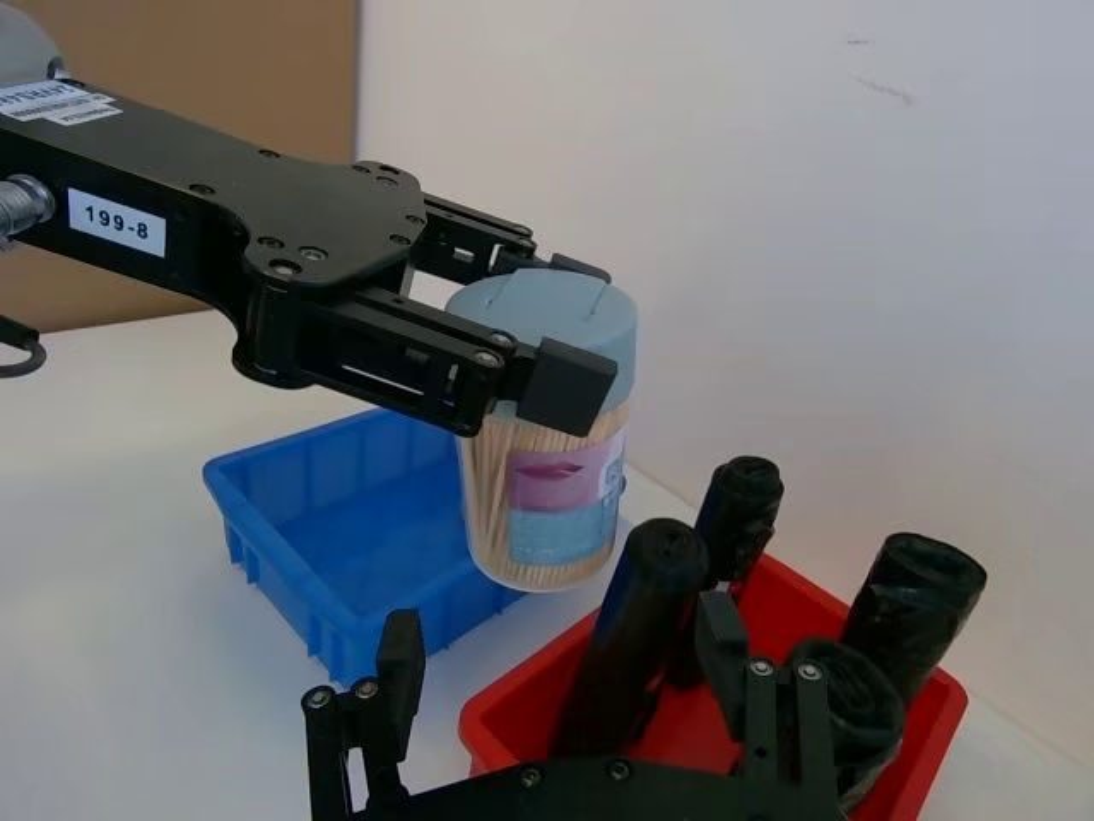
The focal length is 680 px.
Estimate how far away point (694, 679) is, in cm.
42.4
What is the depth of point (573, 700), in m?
0.340
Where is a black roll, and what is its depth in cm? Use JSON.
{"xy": [658, 577], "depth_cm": 28.1}
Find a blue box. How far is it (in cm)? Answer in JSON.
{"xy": [344, 512], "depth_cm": 51.3}
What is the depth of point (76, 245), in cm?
14.4
